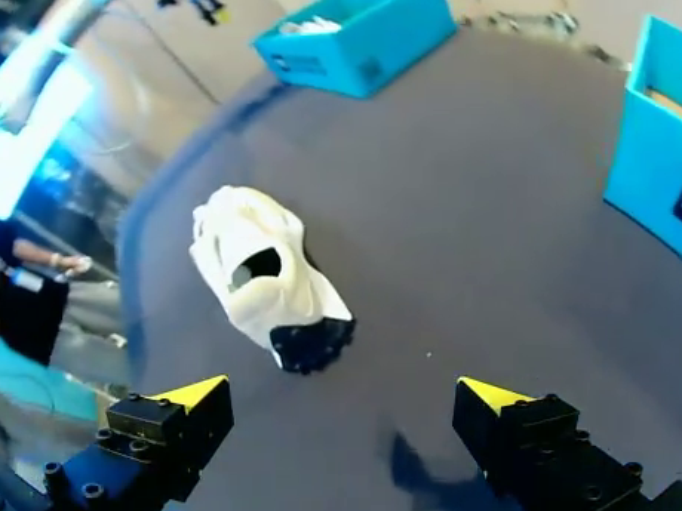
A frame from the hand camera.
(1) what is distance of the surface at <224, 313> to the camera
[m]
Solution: about 0.40 m
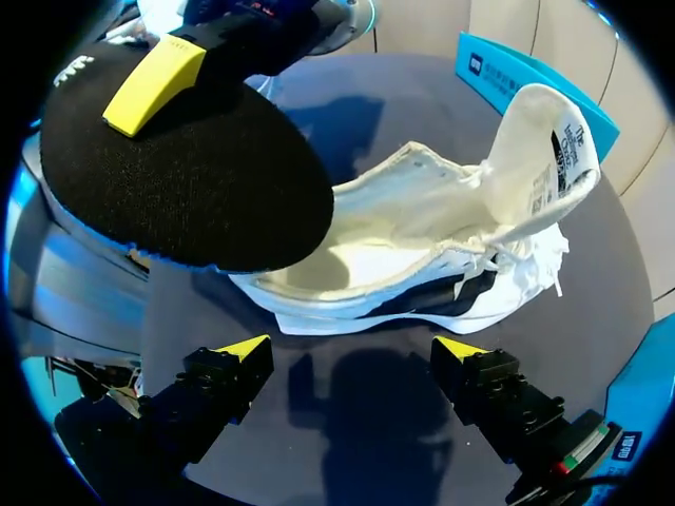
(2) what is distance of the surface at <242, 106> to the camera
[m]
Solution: about 0.06 m
